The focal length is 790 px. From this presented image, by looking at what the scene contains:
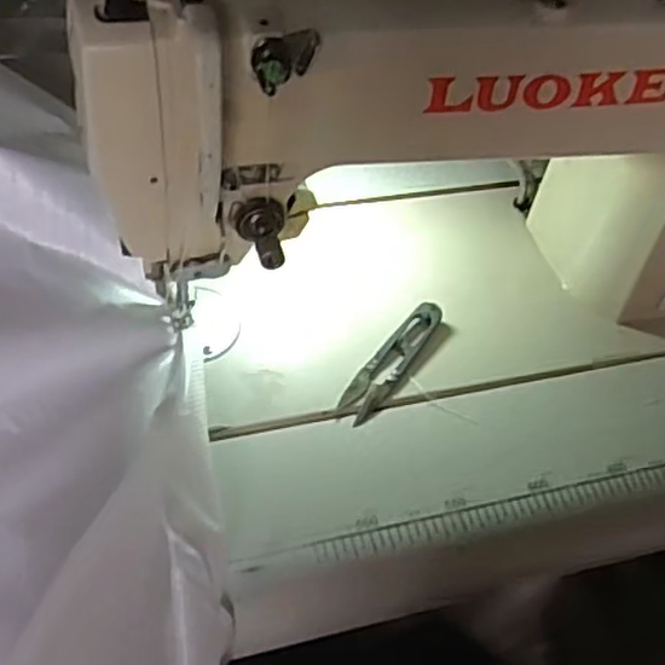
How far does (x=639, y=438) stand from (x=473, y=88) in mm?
242

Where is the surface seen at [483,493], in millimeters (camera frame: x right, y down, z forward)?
(84, 90, 444)

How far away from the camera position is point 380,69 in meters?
0.345

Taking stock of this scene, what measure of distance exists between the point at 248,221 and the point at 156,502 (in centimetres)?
14.0

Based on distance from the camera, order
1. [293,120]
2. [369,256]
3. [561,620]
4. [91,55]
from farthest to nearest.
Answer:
[561,620] → [369,256] → [293,120] → [91,55]

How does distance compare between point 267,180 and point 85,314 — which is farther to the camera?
point 85,314

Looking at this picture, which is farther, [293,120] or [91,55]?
[293,120]

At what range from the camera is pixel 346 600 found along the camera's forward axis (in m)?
0.413

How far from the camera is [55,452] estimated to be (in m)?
0.419

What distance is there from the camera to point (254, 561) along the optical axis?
1.320 ft

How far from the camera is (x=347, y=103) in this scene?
1.160ft

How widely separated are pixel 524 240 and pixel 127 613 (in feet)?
1.258

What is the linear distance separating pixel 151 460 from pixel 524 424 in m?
0.220

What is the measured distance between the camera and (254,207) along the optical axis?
1.246 ft

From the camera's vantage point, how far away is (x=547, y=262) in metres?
0.575

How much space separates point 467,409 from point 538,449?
0.047 metres

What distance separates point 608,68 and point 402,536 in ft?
0.835

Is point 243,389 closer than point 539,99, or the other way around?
point 539,99

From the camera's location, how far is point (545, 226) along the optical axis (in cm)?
57.5

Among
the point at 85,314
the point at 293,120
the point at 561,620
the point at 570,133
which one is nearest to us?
the point at 293,120

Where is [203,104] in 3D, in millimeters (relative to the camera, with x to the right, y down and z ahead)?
(-49, -87, 299)

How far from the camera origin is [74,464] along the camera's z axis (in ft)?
1.375

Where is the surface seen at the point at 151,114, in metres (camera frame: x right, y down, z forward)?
(-0.076, -0.092, 0.330)
